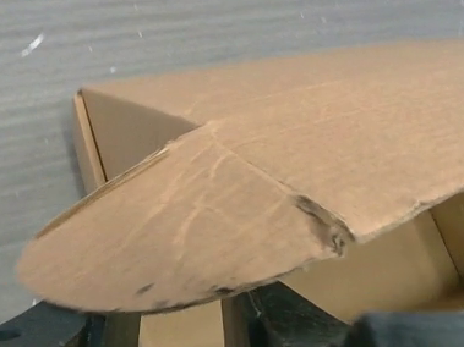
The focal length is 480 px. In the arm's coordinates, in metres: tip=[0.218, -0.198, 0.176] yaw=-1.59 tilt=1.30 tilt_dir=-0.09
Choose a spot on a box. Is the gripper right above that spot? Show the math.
Box: at (337, 172)
Where the gripper would land: (177, 241)
Gap right in the image: about 0.019 m
Gap up in the image: about -0.002 m
Image right, in the arm's axes = (cos(yaw), sin(yaw)) = (cos(-1.59), sin(-1.59)) = (-0.019, -1.000)
Image up, in the arm's axes = (-sin(yaw), cos(yaw)) = (1.000, -0.019)
Move = gap right * image right + gap up * image up = 0.019 * (-0.019, -1.000) + (-0.002) * (1.000, -0.019) = (-0.002, -0.019) m
Target = tip + move = (0.218, -0.198) + (-0.002, -0.019) = (0.216, -0.217) m
Distance to move = sqrt((-0.002)^2 + (-0.019)^2) = 0.019 m
Lined up (within 0.02 m)? 0.019 < 0.02, so yes
